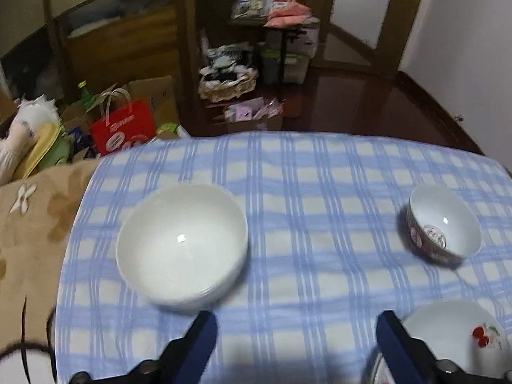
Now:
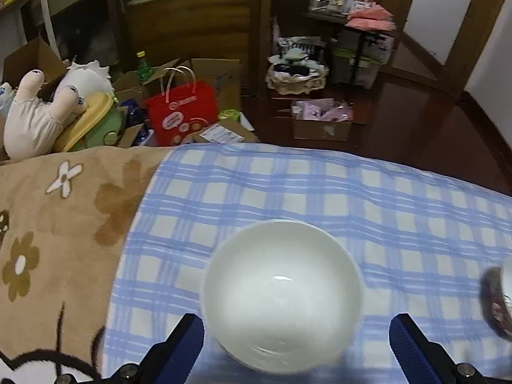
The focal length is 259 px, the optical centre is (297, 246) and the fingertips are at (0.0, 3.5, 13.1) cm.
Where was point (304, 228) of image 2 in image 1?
[198, 186]
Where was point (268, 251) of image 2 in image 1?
[171, 212]
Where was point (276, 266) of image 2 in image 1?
[181, 224]
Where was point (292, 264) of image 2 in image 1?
[193, 220]
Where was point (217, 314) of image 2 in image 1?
[131, 270]
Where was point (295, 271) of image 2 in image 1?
[197, 227]
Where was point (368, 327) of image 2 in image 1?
[271, 267]
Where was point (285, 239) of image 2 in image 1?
[183, 199]
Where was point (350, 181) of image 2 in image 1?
[250, 150]
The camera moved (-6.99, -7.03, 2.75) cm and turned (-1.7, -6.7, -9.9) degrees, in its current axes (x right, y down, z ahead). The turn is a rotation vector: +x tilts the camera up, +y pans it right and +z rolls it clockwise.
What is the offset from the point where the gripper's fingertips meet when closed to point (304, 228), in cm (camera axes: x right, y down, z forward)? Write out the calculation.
Same point in image 1: (198, 186)
Lens distortion: too large to triangulate
Depth ≈ 23.6 cm
Right of the camera = (x − centre x) × depth / focal length = (304 − 297) × 23.6 / 259 = 0.6 cm
Down from the camera = (y − centre y) × depth / focal length = (228 − 246) × 23.6 / 259 = -1.6 cm
Offset = (right, down, depth) − fingertips = (0.6, -1.6, 23.6) − (0.0, 3.5, 13.1) = (0.6, -5.1, 10.5) cm
Would the fingertips close on that exact spot? no
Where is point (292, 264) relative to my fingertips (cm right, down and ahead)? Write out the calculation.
Same point in image 1: (193, 220)
Lens distortion: small
With the camera's turn undone = (193, 220) rotated by (1.7, 6.7, 9.9) degrees = (233, 199)
Parallax in y = 199 − 264 = -65 px
Pixels from centre = 199 − 246 = -47 px
Depth = (focal length × move down − pixels from centre × move ahead) / parallax = (259 × (-7.03) − (-47) × 2.75) / (-65) = (-1820.77 − (-129.25)) / (-65) = -1691.52 / (-65) = 26.0 cm
Right of the camera = (x − centre x) × depth / focal length = (292 − 297) × 26.0 / 259 = -0.5 cm
Down from the camera = (y − centre y) × depth / focal length = (264 − 246) × 26.0 / 259 = 1.8 cm
Offset = (right, down, depth) − fingertips = (-0.5, 1.8, 26.0) − (0.0, 3.5, 13.1) = (-0.5, -1.7, 12.9) cm
Would the fingertips close on that exact spot? no
